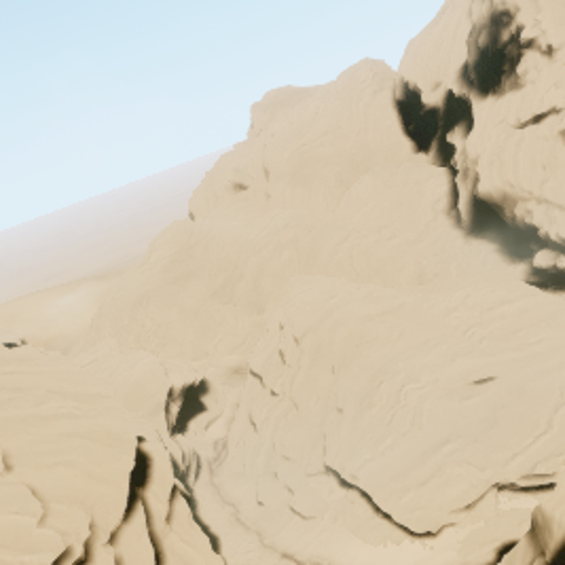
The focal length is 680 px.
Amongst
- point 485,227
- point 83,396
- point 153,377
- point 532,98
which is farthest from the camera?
point 485,227

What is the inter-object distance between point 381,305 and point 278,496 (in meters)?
17.0

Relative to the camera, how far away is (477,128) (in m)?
76.0

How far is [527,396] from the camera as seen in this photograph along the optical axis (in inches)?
1881

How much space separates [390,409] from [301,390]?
28.3ft

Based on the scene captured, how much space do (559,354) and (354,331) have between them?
14.4 meters

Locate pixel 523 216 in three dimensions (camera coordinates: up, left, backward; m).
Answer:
(6.71, -23.89, -71.40)

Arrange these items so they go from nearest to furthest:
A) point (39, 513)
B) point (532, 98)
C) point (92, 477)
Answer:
point (39, 513)
point (92, 477)
point (532, 98)

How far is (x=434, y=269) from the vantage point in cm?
8073

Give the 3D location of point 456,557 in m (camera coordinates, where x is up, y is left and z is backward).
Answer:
(-16.62, -10.21, -42.97)

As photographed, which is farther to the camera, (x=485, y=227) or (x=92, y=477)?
(x=485, y=227)

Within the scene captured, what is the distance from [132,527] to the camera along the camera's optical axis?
2994cm

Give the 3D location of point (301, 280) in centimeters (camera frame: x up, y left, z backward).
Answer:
(25, -146, -6447)

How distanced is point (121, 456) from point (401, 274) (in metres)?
56.2

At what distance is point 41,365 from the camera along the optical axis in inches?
1323

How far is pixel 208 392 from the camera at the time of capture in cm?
6699

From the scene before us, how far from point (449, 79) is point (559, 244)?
2482 centimetres

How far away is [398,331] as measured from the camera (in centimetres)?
5386

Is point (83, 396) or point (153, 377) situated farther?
point (153, 377)

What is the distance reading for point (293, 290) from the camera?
64.2 m

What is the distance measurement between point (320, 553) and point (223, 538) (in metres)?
8.40

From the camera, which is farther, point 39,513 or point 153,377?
point 153,377

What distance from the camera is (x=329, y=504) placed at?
157 ft
